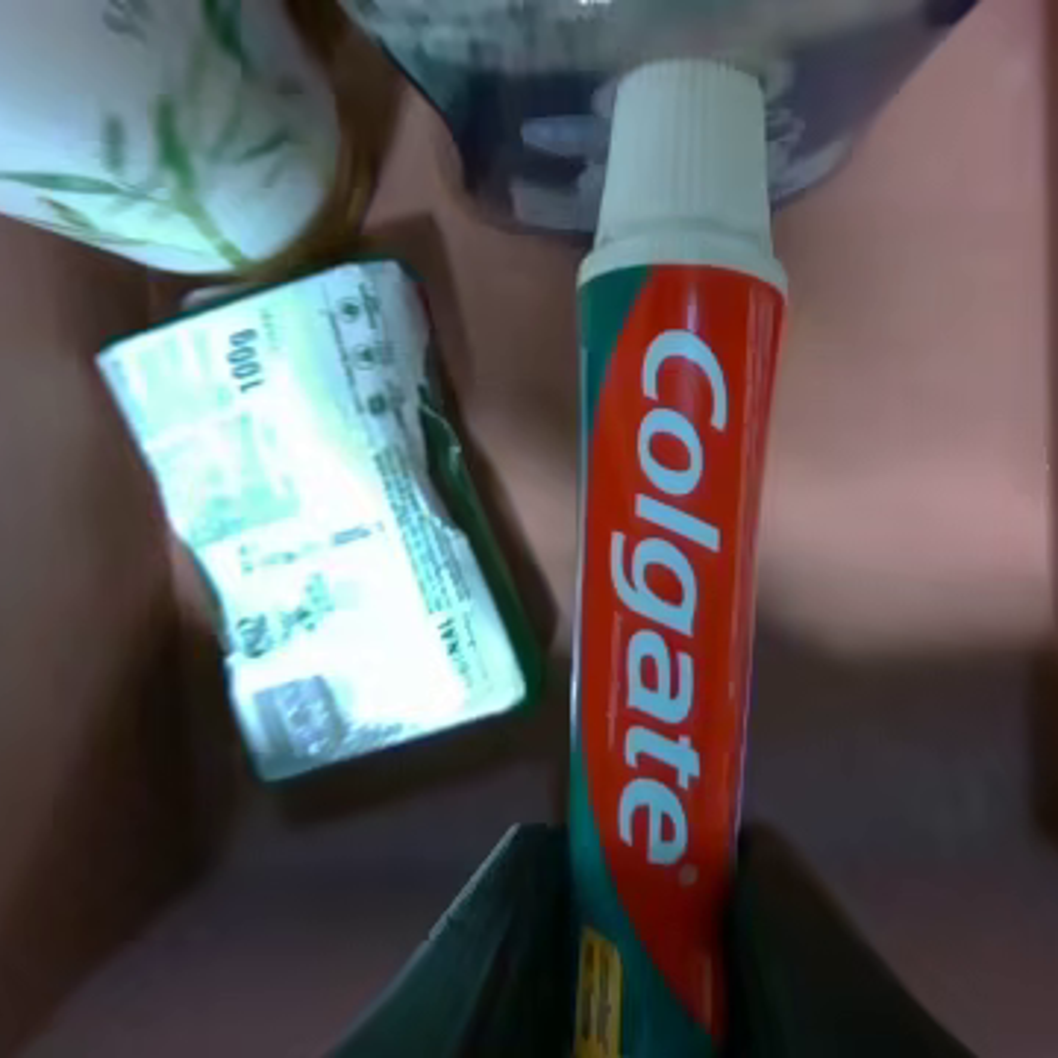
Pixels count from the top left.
The real width of the green-white packet at 274,392 is roughly 50 mm.
Looking through the camera, the green-white packet at 274,392 is about 167 mm away.
The estimated length of the green-white packet at 274,392 is 84 mm.
